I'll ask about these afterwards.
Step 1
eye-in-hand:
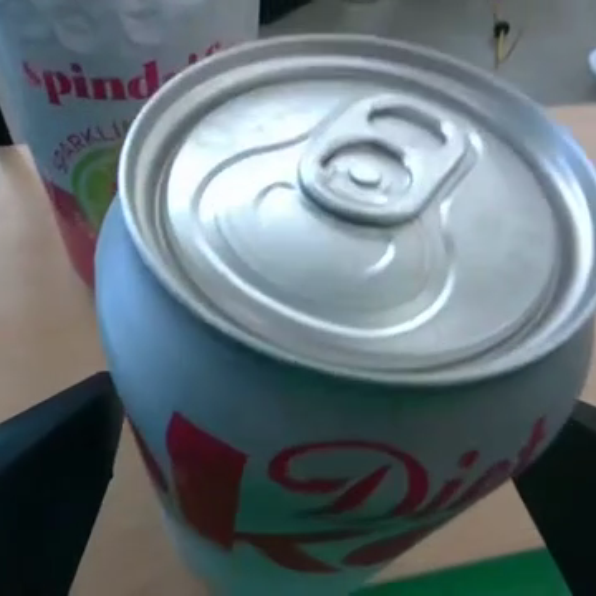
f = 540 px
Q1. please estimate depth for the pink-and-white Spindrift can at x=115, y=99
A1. Approximately 115 millimetres.

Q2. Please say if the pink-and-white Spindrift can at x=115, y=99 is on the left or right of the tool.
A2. Left.

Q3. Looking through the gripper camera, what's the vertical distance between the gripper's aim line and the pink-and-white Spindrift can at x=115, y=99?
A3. Up: 57 millimetres.

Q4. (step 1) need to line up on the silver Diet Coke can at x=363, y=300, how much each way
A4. Right: 1 millimetre; up: 36 millimetres.

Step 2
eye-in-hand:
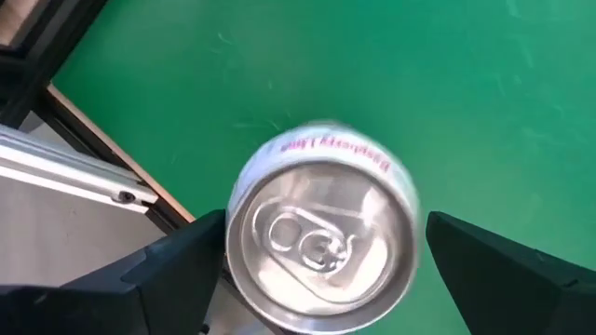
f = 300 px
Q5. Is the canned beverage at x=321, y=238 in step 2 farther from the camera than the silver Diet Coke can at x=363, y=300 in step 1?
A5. Yes.

